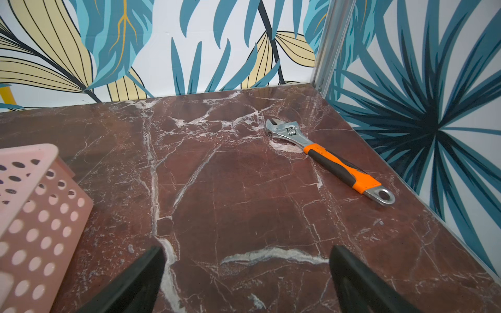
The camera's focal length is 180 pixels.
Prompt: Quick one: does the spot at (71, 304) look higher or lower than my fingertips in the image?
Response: lower

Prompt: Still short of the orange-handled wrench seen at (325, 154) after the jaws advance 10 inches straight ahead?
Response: no

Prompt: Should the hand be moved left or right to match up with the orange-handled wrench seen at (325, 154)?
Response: right

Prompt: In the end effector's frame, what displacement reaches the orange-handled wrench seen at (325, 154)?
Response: 4.5 inches to the right; 1.0 inches down; 6.6 inches forward

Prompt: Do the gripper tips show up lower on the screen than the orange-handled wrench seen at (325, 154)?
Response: yes

